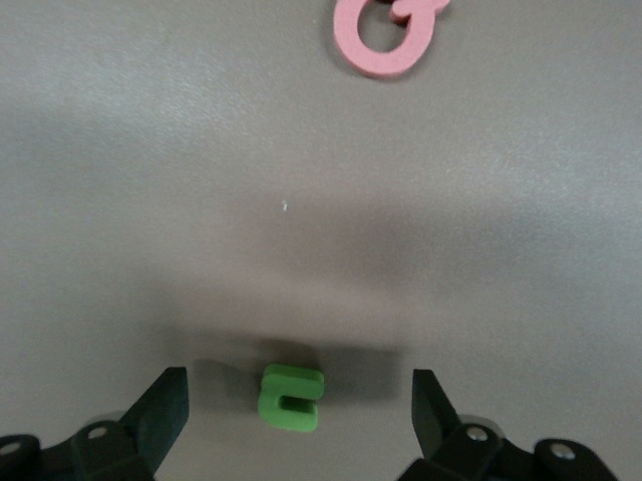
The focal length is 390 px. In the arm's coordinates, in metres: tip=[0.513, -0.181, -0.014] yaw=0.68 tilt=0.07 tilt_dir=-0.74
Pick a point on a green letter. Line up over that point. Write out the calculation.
Green letter: at (292, 396)
Where the gripper would land: (299, 391)
Error right in the picture: about -0.002 m
Error up in the picture: about 0.005 m
Picture right, in the arm's axes = (cos(yaw), sin(yaw)) = (cos(0.68), sin(0.68)) = (0.778, 0.629)
Picture up, in the arm's axes = (-sin(yaw), cos(yaw)) = (-0.629, 0.778)
Move = error right * picture right + error up * picture up = -0.002 * (0.778, 0.629) + 0.005 * (-0.629, 0.778) = (-0.005, 0.003) m
New position = tip + move = (0.513, -0.181) + (-0.005, 0.003) = (0.508, -0.178) m
Length of the move = sqrt((-0.005)^2 + 0.003^2) = 0.006 m
Already lined up (within 0.02 m)? 0.006 < 0.02, so yes
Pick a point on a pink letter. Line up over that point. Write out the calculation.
Pink letter: at (386, 35)
Where the gripper would land: (299, 391)
Error right in the picture: about 0.034 m
Error up in the picture: about 0.137 m
Picture right, in the arm's axes = (cos(yaw), sin(yaw)) = (cos(0.68), sin(0.68)) = (0.778, 0.629)
Picture up, in the arm's axes = (-sin(yaw), cos(yaw)) = (-0.629, 0.778)
Move = error right * picture right + error up * picture up = 0.034 * (0.778, 0.629) + 0.137 * (-0.629, 0.778) = (-0.060, 0.128) m
New position = tip + move = (0.513, -0.181) + (-0.060, 0.128) = (0.453, -0.053) m
Length of the move = sqrt((-0.060)^2 + 0.128^2) = 0.141 m
Already lined up (within 0.02 m)? 0.141 >= 0.02, so no
